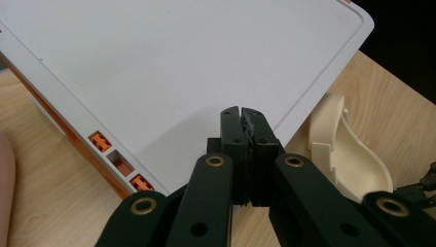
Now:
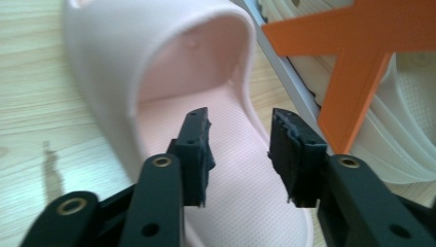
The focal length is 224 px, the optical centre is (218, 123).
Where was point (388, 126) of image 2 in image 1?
hidden
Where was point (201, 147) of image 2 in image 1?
on the gripper
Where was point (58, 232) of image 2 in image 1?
on the gripper
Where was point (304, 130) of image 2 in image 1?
on the gripper
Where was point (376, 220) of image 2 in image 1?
on the gripper
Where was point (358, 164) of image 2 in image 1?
on the gripper
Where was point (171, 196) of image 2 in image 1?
on the gripper
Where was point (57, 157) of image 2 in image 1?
out of view
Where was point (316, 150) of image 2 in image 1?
on the gripper
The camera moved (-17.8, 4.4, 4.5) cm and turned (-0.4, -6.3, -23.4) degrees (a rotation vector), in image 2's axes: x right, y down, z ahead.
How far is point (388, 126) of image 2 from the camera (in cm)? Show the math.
Same point in image 1: hidden, so can't triangulate
Depth ≈ 15.9 cm
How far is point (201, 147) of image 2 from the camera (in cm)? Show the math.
Same point in image 1: it moves with the camera, so can't triangulate
Depth ≈ 8.1 cm
